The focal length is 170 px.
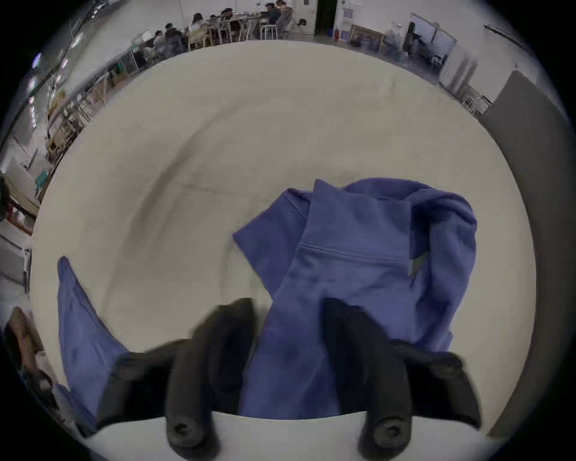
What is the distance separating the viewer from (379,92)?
708 mm

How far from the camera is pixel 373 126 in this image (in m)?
0.639

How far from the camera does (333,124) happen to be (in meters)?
0.662
